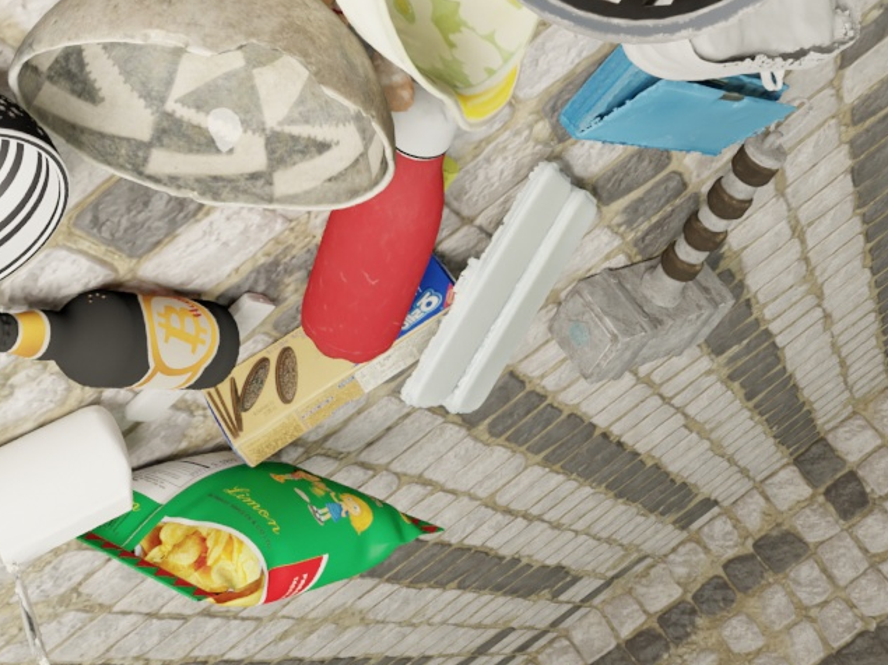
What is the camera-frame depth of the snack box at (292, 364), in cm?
97.9
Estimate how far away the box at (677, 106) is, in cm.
99.4
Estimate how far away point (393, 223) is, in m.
0.803
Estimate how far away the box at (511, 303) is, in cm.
99.1
